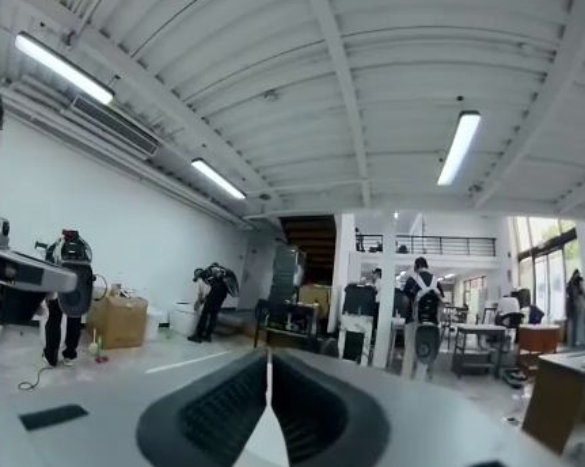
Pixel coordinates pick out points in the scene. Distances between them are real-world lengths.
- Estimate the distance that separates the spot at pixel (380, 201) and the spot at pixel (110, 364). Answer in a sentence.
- A string stretched from the spot at pixel (380, 201) to the spot at pixel (110, 364) would measure 14.1 feet.
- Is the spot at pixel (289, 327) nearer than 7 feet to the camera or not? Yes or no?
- no
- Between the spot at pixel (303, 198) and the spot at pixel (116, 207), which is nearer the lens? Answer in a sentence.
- The nearer to the camera, of the spot at pixel (116, 207) and the spot at pixel (303, 198), is the spot at pixel (116, 207).
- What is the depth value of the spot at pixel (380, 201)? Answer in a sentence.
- The camera sees the spot at pixel (380, 201) at a depth of 11.1 feet.
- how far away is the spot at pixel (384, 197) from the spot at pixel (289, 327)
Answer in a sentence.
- The real-world distance between the spot at pixel (289, 327) and the spot at pixel (384, 197) is approximately 9.0 feet.
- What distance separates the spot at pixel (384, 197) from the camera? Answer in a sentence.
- From where the picture was taken, the spot at pixel (384, 197) is about 11.0 feet away.
